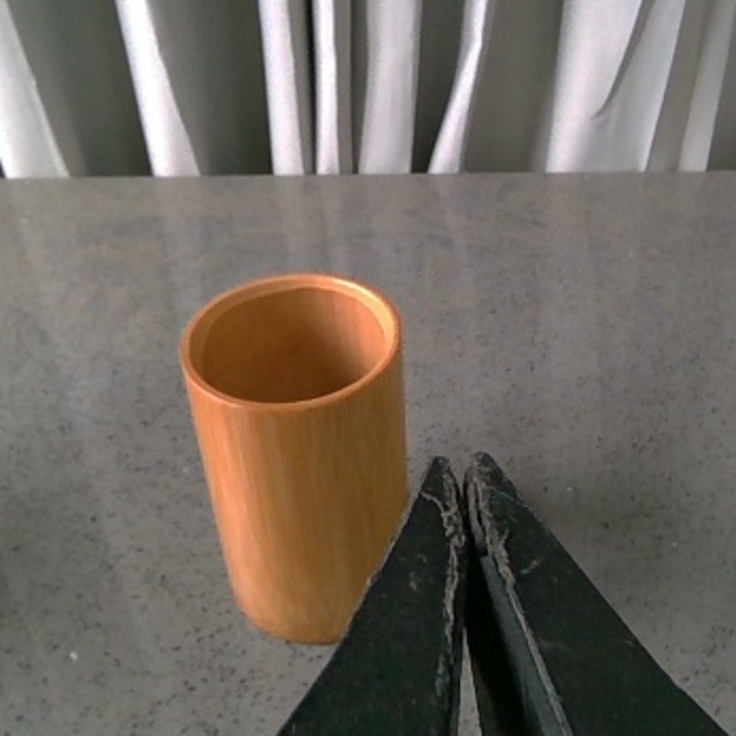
**Question:** Before the grasp: does the cup seen at (x=291, y=359) fit within a 1 inch grip aperture?
(A) Yes (B) No
**Answer:** (B) No

**Question:** The cup seen at (x=291, y=359) is how far from the camera?
(A) 19.8 inches (B) 13.9 inches (C) 9.8 inches (D) 28.1 inches
**Answer:** (B) 13.9 inches

**Question:** The cup seen at (x=291, y=359) — real length?
(A) 3.9 inches (B) 5.9 inches
**Answer:** (B) 5.9 inches

